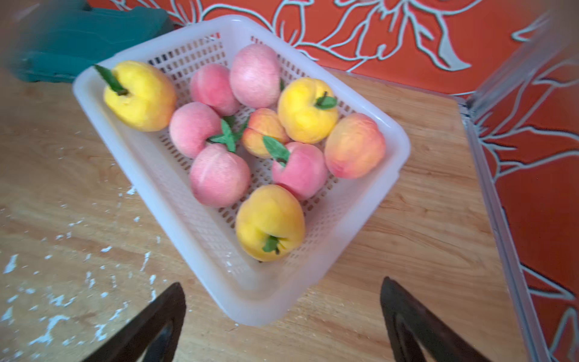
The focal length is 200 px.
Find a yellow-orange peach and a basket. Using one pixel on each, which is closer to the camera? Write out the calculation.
Yellow-orange peach: at (354, 151), depth ≈ 22.9 cm
Basket: at (236, 279), depth ≈ 17.3 cm
Depths: 17.3 < 22.9
Closer: basket
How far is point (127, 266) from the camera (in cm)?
25.2
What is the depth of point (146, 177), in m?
0.194
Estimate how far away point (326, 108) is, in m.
0.253
